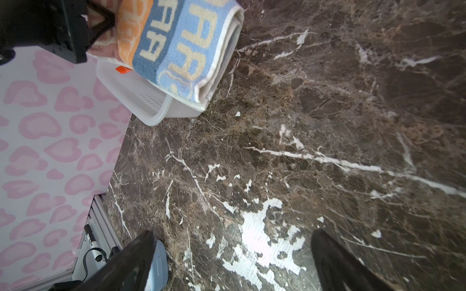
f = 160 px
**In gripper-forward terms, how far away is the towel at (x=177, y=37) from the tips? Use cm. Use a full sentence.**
In the gripper's forward direction, the gap from the tips to the towel at (x=177, y=37) measures 18.6 centimeters.

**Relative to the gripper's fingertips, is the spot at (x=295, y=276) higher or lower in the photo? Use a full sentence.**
In the photo, the spot at (x=295, y=276) appears lower than the gripper's fingertips.

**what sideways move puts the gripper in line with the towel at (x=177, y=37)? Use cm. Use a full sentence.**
The left-right offset of the towel at (x=177, y=37) with respect to the end effector is 6.8 centimeters to the left.

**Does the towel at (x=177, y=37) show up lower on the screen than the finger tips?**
No.

